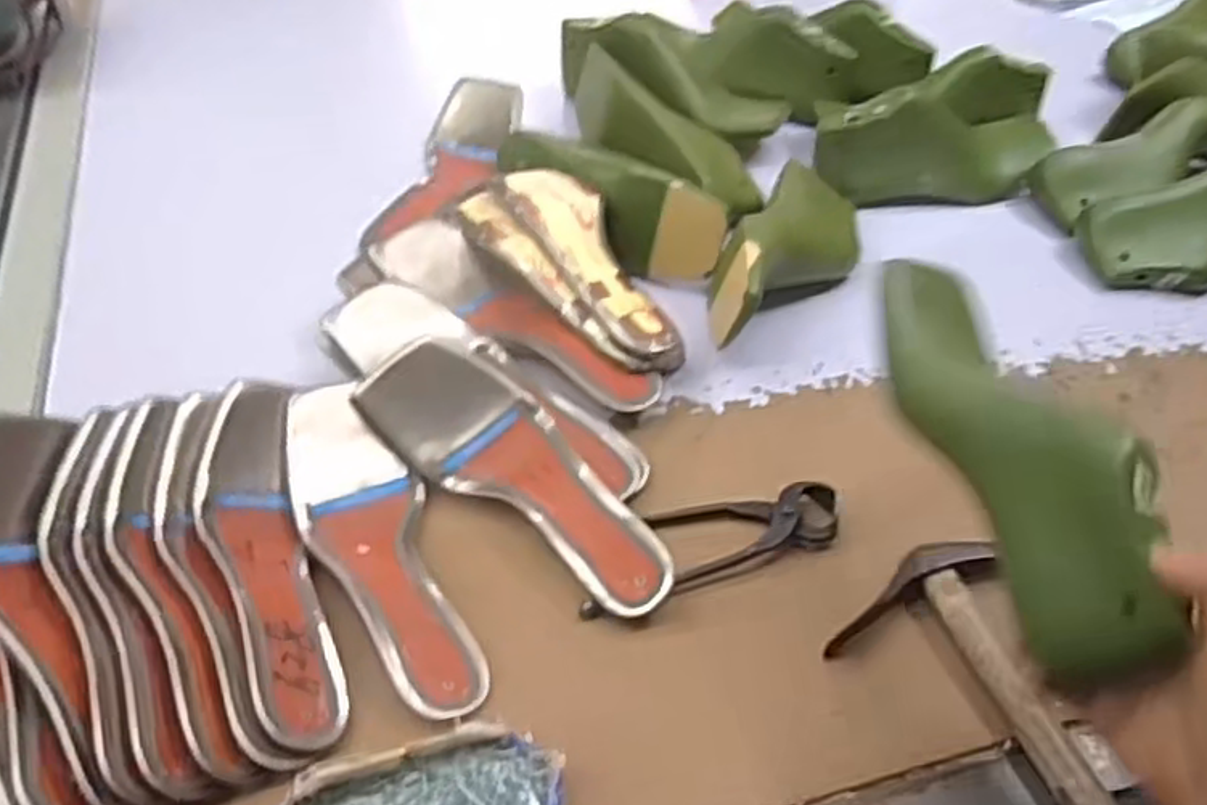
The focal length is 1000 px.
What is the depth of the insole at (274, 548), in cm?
54.6
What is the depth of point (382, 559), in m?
0.550
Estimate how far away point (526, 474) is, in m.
0.577
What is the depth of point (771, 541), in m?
0.599
